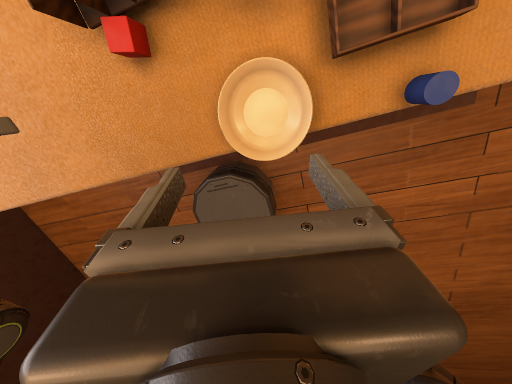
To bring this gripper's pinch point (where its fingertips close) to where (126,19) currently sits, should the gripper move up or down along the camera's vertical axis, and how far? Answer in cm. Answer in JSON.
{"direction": "up", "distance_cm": 27.2}

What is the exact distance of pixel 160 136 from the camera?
1.470ft

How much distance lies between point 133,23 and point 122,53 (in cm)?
5.4

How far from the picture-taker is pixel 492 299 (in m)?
1.495

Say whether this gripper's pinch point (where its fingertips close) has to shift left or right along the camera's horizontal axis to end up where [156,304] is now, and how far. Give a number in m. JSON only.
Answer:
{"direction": "left", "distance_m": 0.019}

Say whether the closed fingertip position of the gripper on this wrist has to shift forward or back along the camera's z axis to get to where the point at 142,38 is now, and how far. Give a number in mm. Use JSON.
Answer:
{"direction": "forward", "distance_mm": 184}

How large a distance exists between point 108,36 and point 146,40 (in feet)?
0.199

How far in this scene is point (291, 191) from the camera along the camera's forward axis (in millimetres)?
1293

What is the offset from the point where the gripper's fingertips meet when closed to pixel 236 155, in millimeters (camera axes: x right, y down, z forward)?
(-119, -221, 1048)

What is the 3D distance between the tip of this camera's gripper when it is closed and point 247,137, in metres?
0.266

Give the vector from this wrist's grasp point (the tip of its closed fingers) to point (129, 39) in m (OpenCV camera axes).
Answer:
(-0.213, -0.249, 0.160)

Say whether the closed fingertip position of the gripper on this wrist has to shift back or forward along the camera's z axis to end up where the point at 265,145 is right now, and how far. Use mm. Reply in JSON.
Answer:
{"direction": "forward", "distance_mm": 248}

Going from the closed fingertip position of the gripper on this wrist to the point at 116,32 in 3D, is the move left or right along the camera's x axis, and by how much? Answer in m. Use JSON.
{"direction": "left", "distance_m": 0.234}

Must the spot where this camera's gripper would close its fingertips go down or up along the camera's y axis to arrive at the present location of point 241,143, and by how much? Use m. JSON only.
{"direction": "up", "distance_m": 0.087}

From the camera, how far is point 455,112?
96.8 cm

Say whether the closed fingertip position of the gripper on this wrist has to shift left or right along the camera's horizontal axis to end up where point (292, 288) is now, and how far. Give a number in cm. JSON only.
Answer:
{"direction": "right", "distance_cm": 1.9}

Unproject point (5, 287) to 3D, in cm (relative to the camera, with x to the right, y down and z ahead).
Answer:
(-211.0, 80.5, 155.3)

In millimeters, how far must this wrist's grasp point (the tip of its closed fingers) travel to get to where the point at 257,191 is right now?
872

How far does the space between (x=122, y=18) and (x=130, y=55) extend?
5.8 cm

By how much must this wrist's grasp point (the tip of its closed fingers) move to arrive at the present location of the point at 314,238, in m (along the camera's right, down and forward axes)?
(0.030, 0.036, -0.096)
